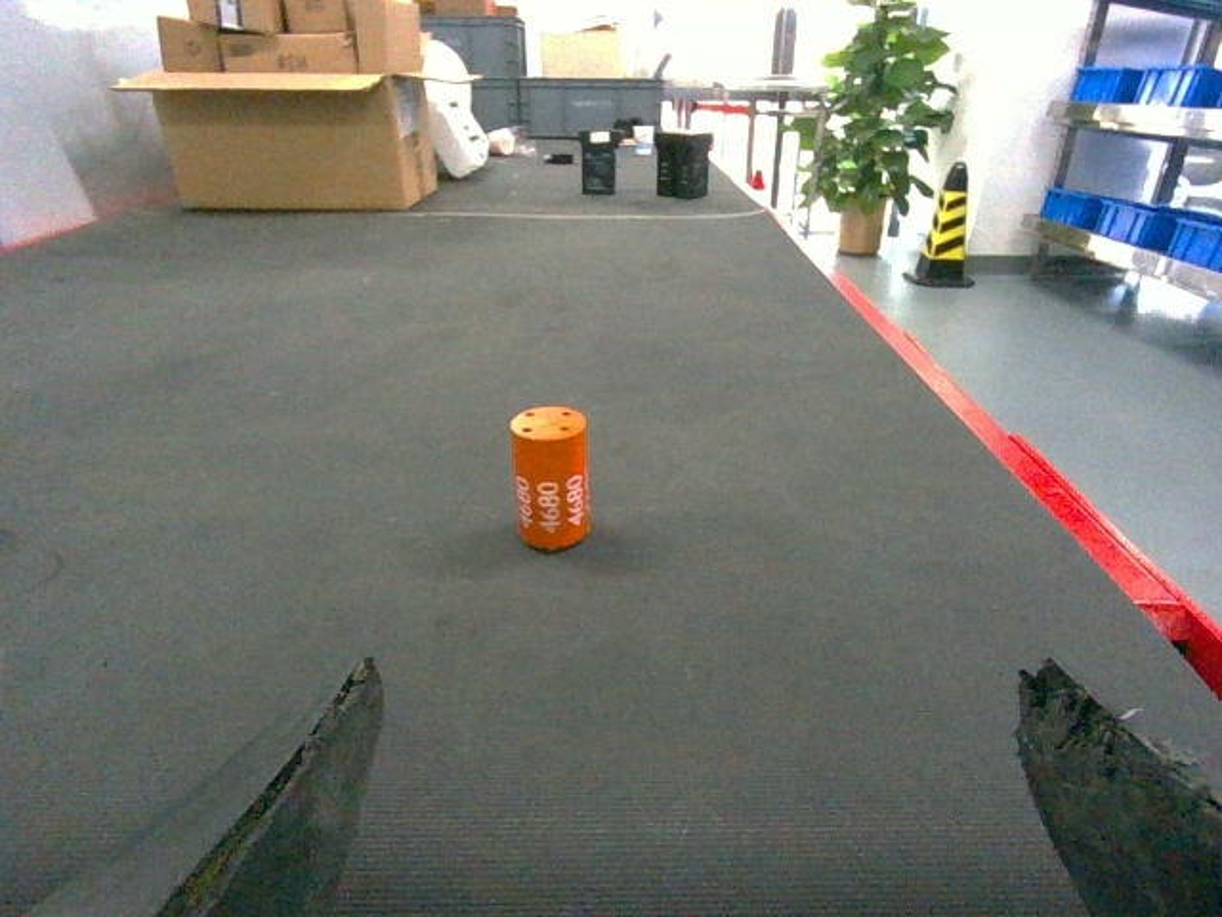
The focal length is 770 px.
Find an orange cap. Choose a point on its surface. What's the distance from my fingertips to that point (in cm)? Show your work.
Where the fingertips would meet: at (689, 648), depth: about 10.1 cm
Orange cap: at (550, 480), depth: about 44.2 cm
Forward = object depth - fingertip depth = 44.2 - 10.1 = 34.1 cm
Right of the fingertips: about -5.0 cm
Down from the fingertips: about -2.0 cm
Total distance = sqrt(forward^2 + right^2 + down^2) = sqrt(34.1^2 + (-5.0)^2 + (-2.0)^2) = 34.5 cm
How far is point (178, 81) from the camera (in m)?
1.390
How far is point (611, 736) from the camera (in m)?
0.345
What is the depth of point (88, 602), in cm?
42.5
